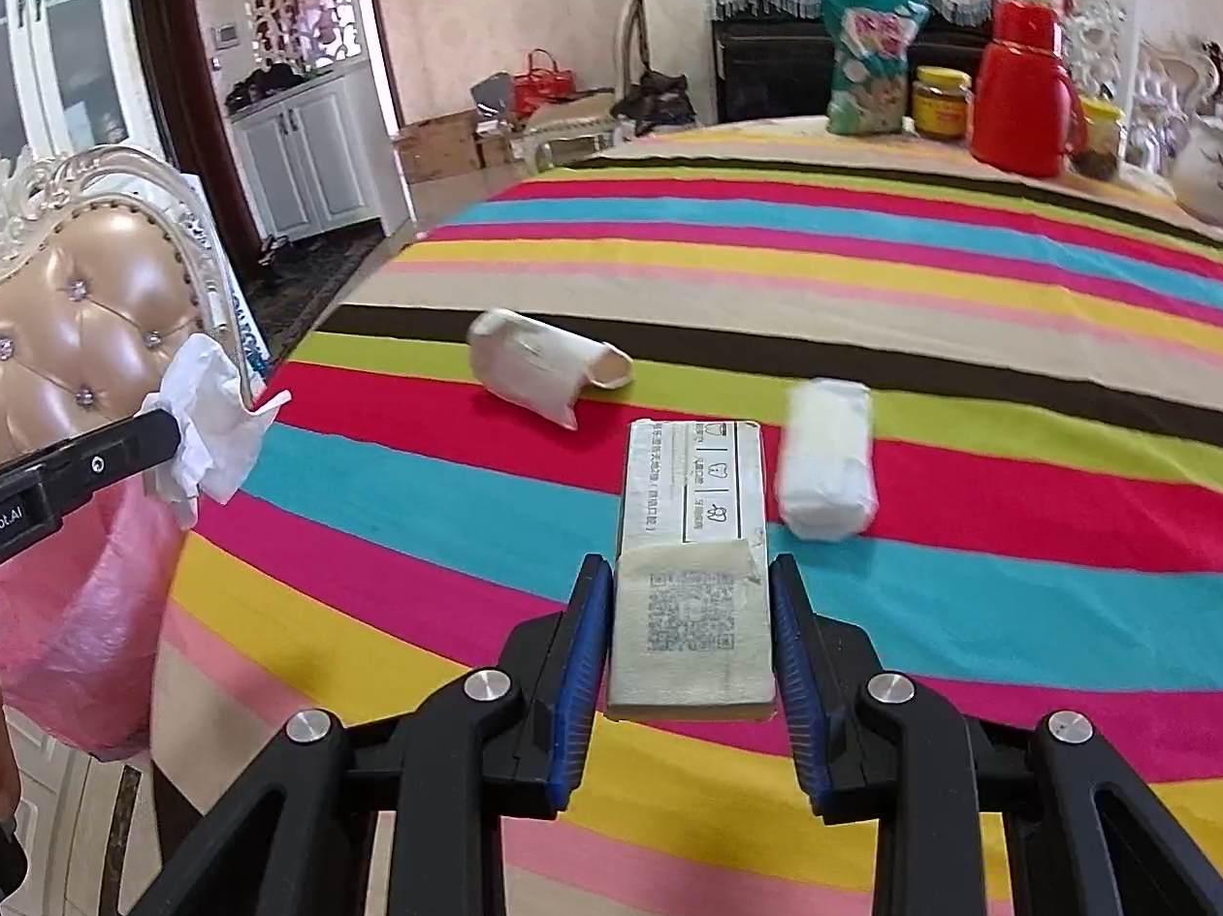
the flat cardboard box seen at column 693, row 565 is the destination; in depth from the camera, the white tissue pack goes closer
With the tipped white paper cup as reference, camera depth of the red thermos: farther.
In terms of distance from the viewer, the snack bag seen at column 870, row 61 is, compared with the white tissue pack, farther.
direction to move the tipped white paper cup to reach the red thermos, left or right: right
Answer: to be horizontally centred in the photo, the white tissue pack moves left.
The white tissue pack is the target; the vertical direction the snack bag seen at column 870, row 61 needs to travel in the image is down.
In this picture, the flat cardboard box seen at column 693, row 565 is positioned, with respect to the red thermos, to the left.
